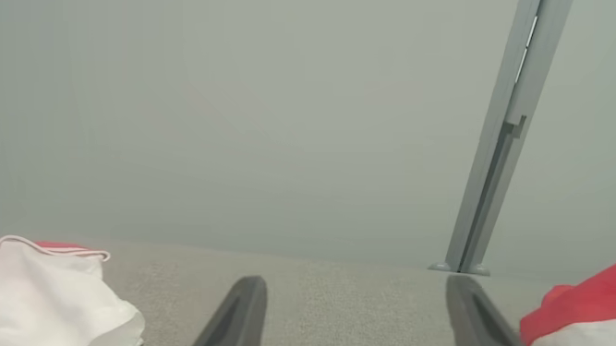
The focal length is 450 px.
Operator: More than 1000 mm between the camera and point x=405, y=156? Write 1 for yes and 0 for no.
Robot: 0
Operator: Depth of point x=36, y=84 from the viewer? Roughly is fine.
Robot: Around 640 mm.
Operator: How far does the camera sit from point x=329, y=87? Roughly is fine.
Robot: Around 645 mm.
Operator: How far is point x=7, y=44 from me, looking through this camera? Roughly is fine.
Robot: 624 mm, roughly.
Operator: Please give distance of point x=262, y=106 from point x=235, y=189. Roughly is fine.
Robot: That's roughly 130 mm.
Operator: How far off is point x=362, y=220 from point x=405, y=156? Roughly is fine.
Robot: 121 mm or so.
